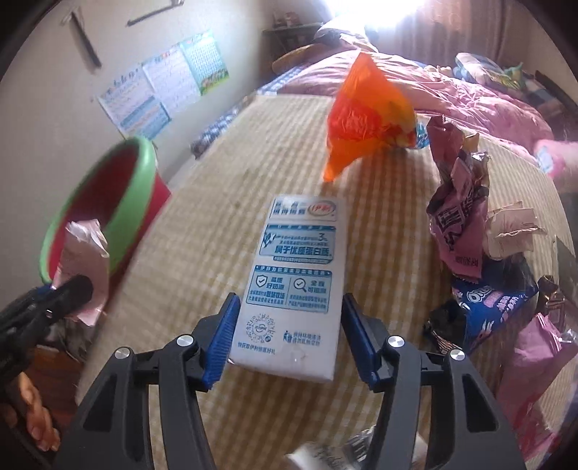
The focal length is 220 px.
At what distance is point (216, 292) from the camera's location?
0.16 m

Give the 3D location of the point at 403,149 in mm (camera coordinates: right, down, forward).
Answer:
(122, -100, 199)

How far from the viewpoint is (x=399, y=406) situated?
4.5cm

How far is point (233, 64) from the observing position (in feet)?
5.28

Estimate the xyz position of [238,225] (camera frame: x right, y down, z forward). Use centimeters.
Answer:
(-4.3, -1.6, 18.4)

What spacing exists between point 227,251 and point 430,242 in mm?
161

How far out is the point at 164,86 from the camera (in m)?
1.17

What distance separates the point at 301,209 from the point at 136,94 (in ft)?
5.63

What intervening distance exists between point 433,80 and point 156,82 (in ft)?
5.87

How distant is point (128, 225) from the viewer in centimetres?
17.4

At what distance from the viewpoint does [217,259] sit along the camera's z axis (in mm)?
172

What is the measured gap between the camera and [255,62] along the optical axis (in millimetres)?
1818

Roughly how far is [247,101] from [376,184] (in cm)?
26.5

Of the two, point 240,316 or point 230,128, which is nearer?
point 240,316

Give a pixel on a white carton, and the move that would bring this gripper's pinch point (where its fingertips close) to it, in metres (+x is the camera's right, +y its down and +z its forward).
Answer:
(296, 281), offset (0.002, -0.018, -0.020)

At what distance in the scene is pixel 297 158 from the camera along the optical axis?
21.3 cm

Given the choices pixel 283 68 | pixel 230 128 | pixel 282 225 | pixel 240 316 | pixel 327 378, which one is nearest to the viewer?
pixel 327 378

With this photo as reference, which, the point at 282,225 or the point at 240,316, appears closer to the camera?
the point at 240,316
